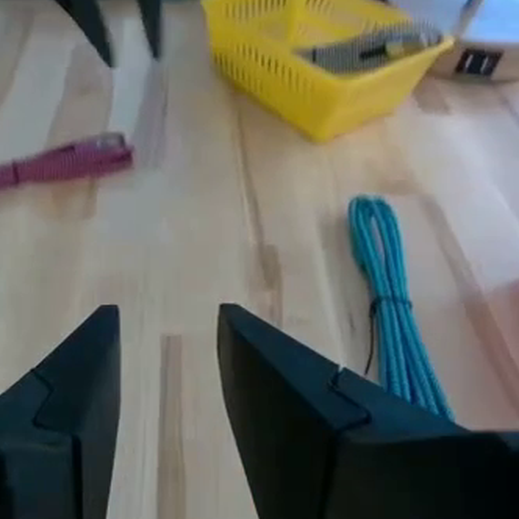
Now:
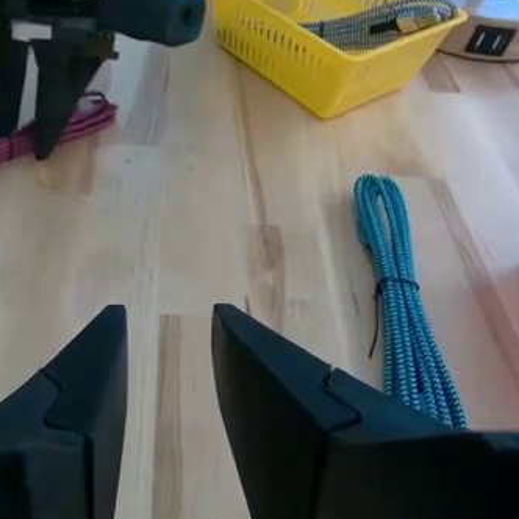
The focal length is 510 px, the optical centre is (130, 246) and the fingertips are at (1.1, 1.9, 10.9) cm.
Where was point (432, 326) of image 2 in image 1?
[426, 345]
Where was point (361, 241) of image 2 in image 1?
[356, 261]
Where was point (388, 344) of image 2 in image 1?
[383, 363]
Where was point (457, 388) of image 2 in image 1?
[450, 405]
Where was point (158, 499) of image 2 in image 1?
[162, 516]
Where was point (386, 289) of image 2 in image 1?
[381, 309]
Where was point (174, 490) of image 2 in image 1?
[178, 505]
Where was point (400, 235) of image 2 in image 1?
[394, 254]
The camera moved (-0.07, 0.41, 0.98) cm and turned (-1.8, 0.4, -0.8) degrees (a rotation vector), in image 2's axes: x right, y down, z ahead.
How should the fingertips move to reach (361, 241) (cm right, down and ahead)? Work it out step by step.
Match in image 1: (356, 261)
Lens distortion: small
With the camera's turn undone = (356, 261) rotated by (1.8, -0.4, 0.8) degrees = (352, 248)
Disparity in x = 352 - 361 = -9 px, too small to triangulate
Estimated depth ~ 28.3 cm
Right of the camera = (x - centre x) * depth / focal length = (361 - 130) * 28.3 / 510 = 12.8 cm
Down from the camera = (y - centre y) * depth / focal length = (241 - 246) * 28.3 / 510 = -0.3 cm
From the fingertips = (right, down, depth) - fingertips = (12.8, -0.3, 28.3) - (1.1, 1.9, 10.9) = (11.7, -2.2, 17.4) cm
Between the fingers? no
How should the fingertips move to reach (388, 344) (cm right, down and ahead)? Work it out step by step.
Match in image 1: (383, 363)
Lens distortion: small, but there's too little parallax to triangulate reliably
Estimated depth ~ 23.4 cm
Right of the camera = (x - centre x) * depth / focal length = (388 - 130) * 23.4 / 510 = 11.8 cm
Down from the camera = (y - centre y) * depth / focal length = (344 - 246) * 23.4 / 510 = 4.5 cm
From the fingertips = (right, down, depth) - fingertips = (11.8, 4.5, 23.4) - (1.1, 1.9, 10.9) = (10.7, 2.6, 12.5) cm
Between the fingers? no
